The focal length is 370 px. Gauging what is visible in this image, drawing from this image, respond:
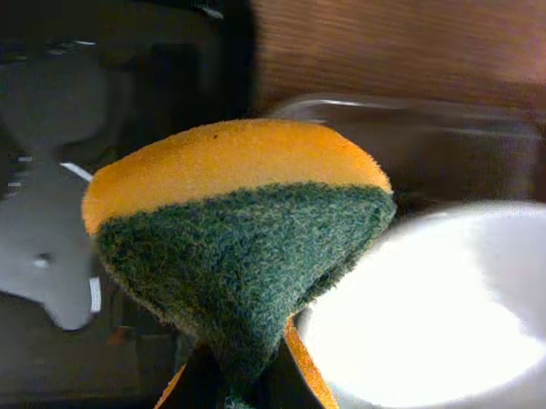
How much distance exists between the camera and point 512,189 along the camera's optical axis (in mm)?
242

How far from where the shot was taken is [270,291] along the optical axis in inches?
2.75

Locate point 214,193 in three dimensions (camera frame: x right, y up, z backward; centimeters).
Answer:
(-1.1, 0.2, -6.5)

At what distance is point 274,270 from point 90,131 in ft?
0.454

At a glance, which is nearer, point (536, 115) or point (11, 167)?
point (11, 167)

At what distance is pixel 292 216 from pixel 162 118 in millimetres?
128

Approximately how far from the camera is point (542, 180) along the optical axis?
24.6 centimetres

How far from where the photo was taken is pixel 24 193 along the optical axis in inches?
6.60

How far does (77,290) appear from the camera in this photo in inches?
7.46

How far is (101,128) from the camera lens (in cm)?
16.8

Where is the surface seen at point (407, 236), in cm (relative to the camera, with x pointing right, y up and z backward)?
(6.7, -1.6, -19.0)

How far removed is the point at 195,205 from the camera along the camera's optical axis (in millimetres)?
64

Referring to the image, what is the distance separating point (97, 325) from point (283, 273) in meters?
0.173

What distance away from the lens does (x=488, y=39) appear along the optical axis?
0.207 metres

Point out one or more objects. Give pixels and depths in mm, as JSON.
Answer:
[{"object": "yellow-and-green sponge", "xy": [236, 232], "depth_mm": 65}]

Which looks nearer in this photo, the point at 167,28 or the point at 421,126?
the point at 167,28

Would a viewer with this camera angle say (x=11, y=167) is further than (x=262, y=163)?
Yes

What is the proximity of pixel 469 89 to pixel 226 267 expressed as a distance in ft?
0.665
